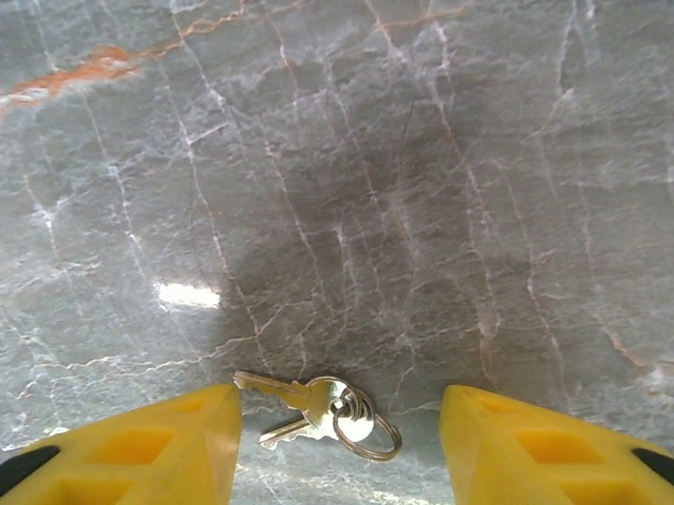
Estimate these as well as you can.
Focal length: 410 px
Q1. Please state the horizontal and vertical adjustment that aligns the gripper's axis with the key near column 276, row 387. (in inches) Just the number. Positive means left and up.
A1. (0.6, 0.1)

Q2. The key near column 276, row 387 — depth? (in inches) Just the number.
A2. 3.8

